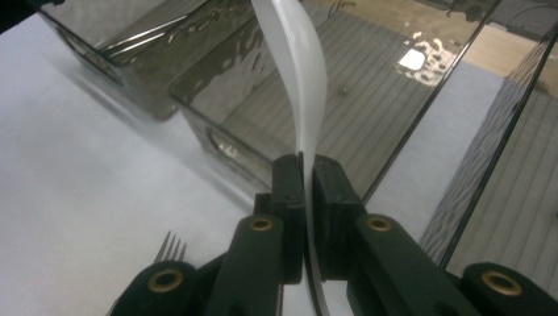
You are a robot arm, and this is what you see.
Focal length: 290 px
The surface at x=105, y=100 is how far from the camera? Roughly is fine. 300 mm
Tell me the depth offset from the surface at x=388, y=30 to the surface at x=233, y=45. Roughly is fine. -91 mm
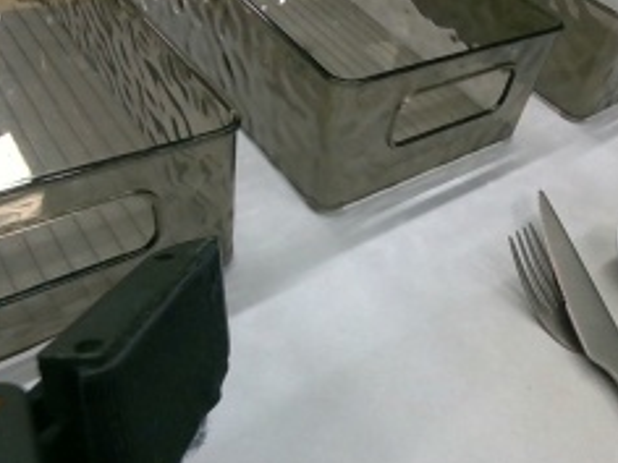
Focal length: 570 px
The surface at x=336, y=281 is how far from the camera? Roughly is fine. 256 mm
